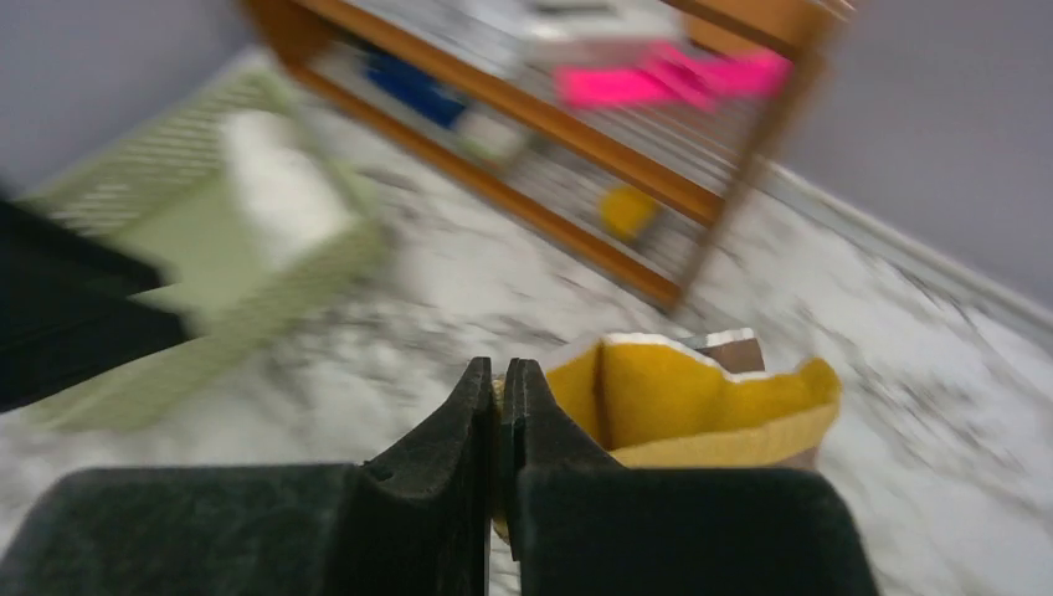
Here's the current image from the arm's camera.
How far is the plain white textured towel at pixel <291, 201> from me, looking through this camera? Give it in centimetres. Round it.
45
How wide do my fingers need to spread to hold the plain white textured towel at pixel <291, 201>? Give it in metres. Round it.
0.08
